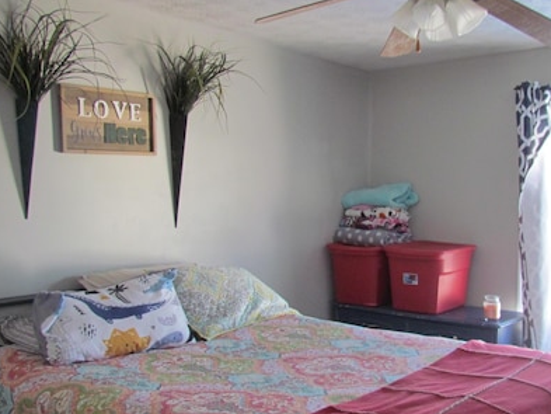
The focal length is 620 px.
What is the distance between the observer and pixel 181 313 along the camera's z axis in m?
2.83

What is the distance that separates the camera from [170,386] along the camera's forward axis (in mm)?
2172

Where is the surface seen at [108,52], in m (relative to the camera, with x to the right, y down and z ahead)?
(-0.79, -0.73, 3.10)

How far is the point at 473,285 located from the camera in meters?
4.04

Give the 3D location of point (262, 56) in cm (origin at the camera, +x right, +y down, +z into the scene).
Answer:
(-7, -91, 383)

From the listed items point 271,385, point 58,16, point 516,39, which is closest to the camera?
point 271,385

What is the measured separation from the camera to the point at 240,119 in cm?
372

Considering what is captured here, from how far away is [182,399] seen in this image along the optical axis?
6.63ft

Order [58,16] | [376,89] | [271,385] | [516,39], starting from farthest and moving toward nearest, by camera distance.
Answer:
[376,89] > [516,39] > [58,16] > [271,385]

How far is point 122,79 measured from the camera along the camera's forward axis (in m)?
3.15

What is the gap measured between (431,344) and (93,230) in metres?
1.67

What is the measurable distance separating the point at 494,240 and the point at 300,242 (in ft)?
4.20

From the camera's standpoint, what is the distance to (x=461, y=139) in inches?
162

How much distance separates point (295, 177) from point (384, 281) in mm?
916

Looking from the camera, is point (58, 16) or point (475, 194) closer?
point (58, 16)

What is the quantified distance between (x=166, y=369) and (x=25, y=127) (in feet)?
3.99

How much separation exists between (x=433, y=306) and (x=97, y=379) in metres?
2.21

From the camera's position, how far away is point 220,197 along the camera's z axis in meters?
3.62

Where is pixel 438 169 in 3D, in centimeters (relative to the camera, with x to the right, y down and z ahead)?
(114, -26, 424)

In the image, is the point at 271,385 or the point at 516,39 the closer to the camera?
the point at 271,385

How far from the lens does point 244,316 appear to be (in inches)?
122

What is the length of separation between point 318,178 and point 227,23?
4.13ft

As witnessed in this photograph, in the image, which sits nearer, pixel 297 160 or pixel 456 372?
pixel 456 372
